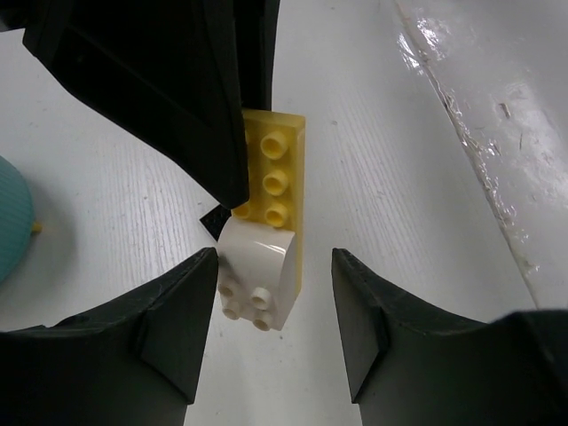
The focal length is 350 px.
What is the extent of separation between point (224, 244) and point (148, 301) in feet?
0.205

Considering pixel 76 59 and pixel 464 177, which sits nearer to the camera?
pixel 76 59

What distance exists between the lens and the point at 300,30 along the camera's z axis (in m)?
0.381

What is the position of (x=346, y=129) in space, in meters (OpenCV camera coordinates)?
(0.059, -0.088, 0.343)

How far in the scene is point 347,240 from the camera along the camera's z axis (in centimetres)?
30.8

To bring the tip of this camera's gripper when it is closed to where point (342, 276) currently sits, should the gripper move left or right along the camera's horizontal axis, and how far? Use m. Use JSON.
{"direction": "right", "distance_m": 0.026}

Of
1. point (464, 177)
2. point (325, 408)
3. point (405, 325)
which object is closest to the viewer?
point (405, 325)

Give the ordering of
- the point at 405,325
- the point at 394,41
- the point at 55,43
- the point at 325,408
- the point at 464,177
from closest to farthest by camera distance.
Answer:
1. the point at 405,325
2. the point at 55,43
3. the point at 325,408
4. the point at 464,177
5. the point at 394,41

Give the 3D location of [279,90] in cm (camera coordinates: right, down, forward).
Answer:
(-0.8, -13.0, 35.6)

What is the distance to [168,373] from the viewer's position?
9.1cm

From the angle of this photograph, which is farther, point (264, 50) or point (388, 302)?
point (264, 50)

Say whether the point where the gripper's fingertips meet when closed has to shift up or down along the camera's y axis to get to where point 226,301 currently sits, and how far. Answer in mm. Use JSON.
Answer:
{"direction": "down", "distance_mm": 22}

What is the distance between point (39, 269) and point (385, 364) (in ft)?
1.062

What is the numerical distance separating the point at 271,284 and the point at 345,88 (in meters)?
0.275

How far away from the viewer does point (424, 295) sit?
0.966ft

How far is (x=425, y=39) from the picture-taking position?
0.376 m

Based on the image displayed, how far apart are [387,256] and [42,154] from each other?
0.337 metres

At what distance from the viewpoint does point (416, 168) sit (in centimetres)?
33.1

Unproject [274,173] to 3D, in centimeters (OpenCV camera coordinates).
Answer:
(-0.4, -1.7, 13.1)

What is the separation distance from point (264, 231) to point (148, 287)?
0.195 ft

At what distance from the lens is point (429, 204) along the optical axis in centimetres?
31.9

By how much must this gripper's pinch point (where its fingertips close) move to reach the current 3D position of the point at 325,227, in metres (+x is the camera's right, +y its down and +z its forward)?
(0.040, -0.008, 0.162)

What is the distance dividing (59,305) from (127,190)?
0.368 ft

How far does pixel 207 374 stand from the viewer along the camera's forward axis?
0.273 meters

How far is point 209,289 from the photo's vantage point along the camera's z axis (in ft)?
0.448

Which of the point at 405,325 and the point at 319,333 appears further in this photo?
the point at 319,333

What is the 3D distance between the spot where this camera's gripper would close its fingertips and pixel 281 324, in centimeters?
3.8
